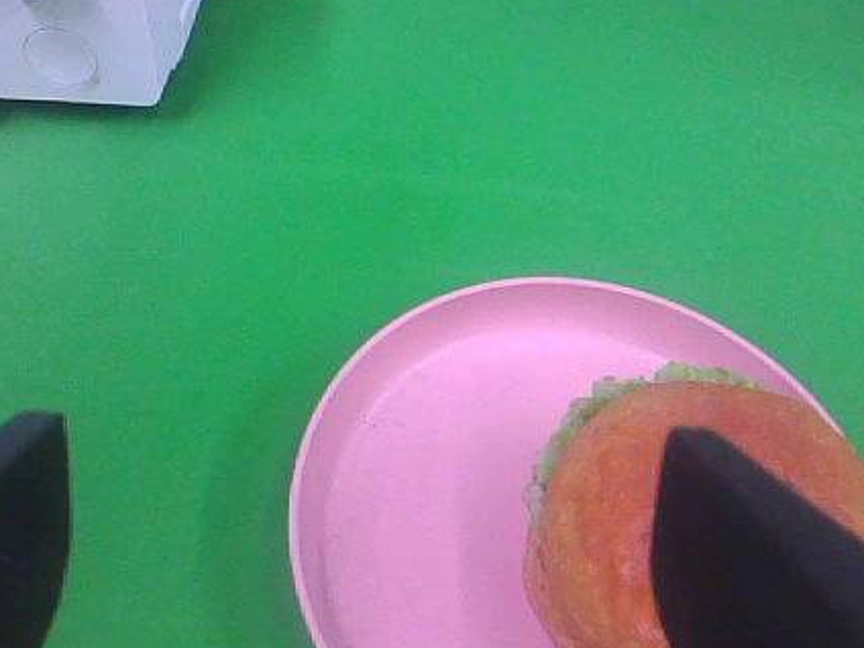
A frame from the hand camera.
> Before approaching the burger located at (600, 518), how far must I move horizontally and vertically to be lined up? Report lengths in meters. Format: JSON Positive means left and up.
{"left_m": -0.065, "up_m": -0.103}
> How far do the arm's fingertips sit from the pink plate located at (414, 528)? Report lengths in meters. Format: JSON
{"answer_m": 0.250}
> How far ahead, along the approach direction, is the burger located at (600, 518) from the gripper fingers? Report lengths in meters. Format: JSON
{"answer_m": 0.131}
